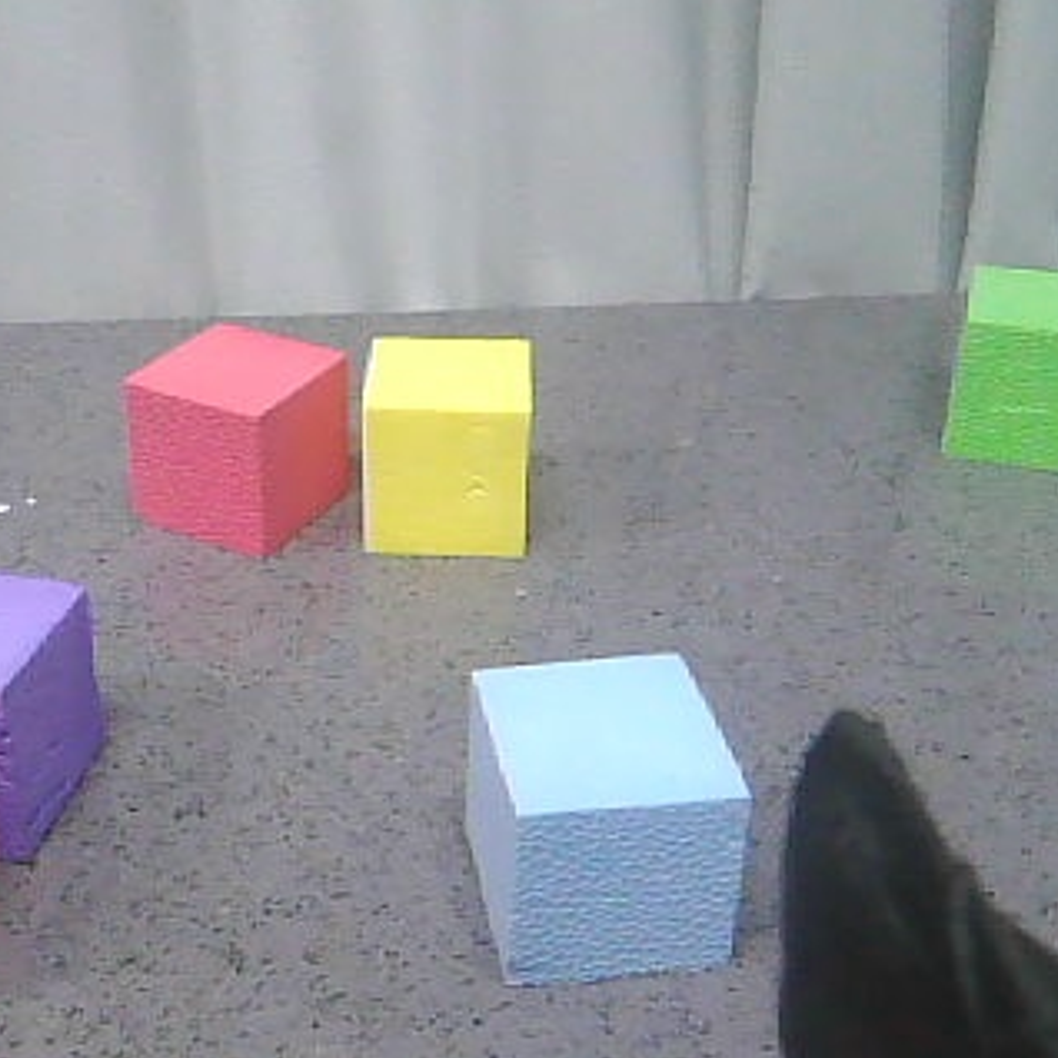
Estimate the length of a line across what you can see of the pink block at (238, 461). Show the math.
True size ≈ 8.8 cm
Endpoints: (234, 327), (241, 550)
Apparent size = sqrt((241 - 234)^2 + (550 - 327)^2) = 223 px
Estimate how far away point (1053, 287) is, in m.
0.665
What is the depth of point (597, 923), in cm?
41.5
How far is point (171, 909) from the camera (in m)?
0.449
